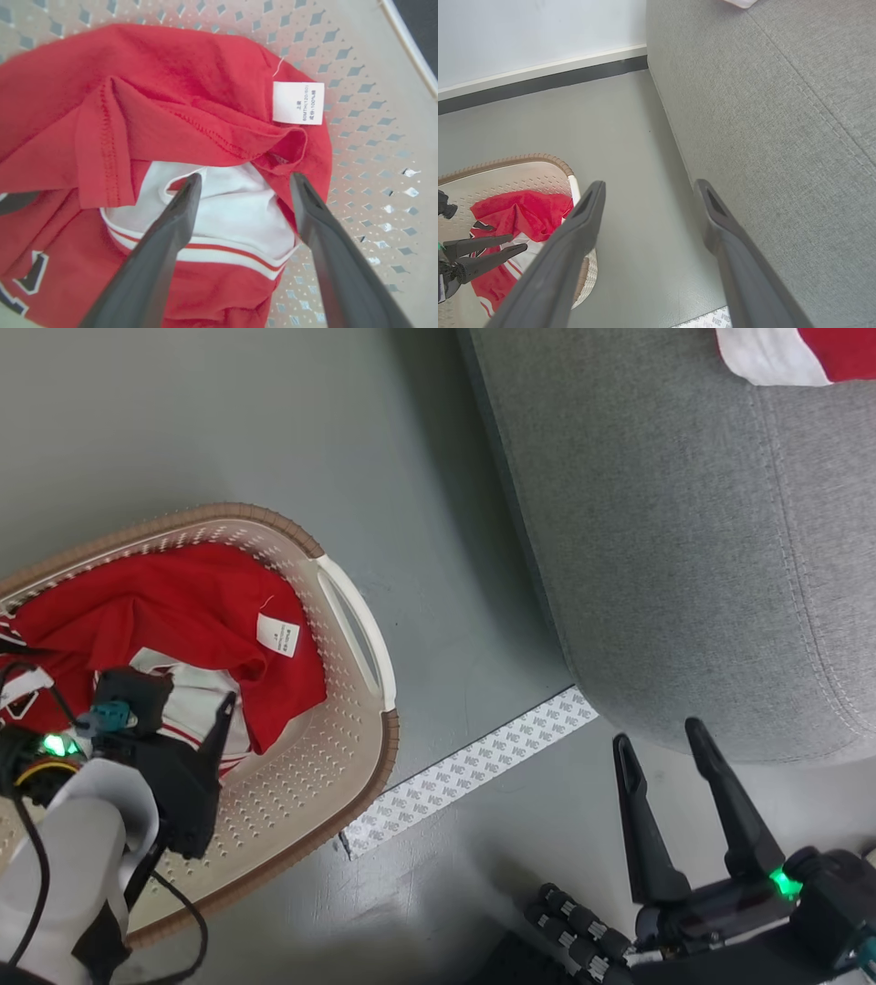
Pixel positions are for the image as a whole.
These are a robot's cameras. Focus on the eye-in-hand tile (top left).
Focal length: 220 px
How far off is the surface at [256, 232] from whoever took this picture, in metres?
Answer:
The depth is 0.136 m.
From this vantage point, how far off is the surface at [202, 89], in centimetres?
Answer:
Roughly 13.8 cm from the viewpoint.
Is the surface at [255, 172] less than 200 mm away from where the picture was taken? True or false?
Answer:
True
